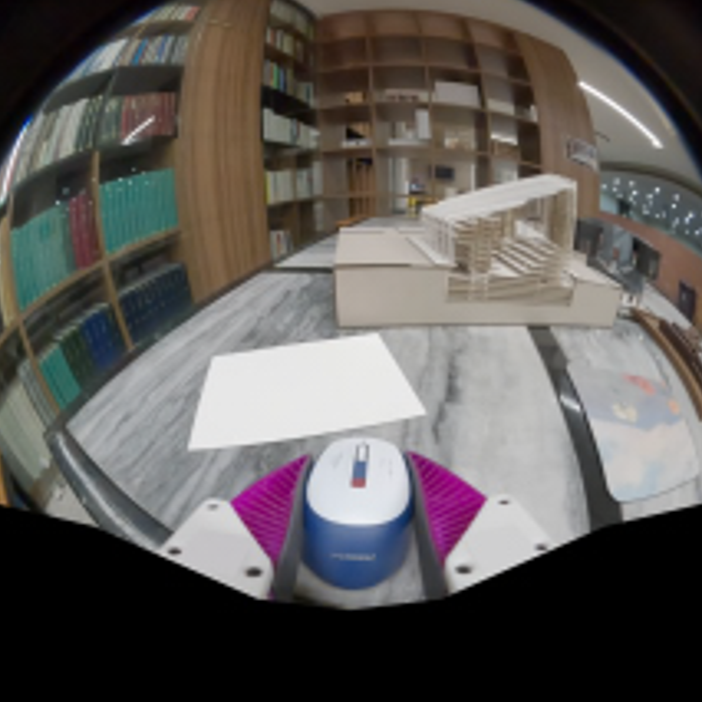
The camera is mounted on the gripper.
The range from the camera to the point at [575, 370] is 11 inches.
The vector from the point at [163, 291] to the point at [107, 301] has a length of 12 inches.
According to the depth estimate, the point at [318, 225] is 121 inches from the camera.
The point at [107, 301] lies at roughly 32 inches from the camera.
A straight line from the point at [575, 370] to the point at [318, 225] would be 127 inches long.
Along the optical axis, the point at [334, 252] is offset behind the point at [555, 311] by 17 inches.
